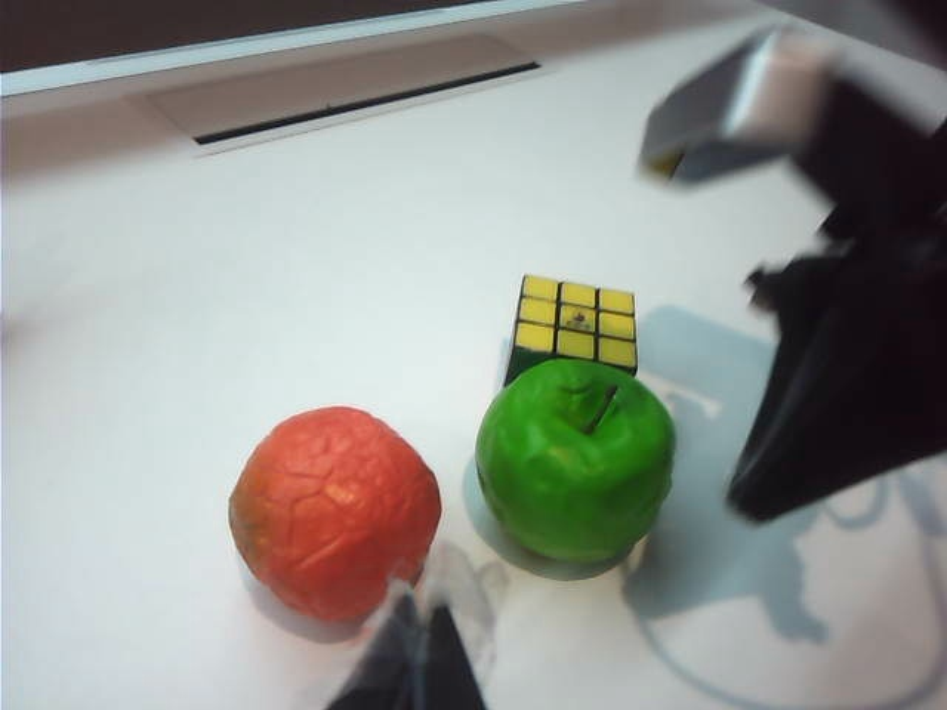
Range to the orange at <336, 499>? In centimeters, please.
21.8 cm

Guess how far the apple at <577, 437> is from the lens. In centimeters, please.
25.1 cm

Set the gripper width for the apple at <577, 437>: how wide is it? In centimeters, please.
7.4 cm

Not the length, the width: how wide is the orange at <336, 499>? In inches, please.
2.6 in

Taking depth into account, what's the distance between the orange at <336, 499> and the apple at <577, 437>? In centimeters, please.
9.0 cm

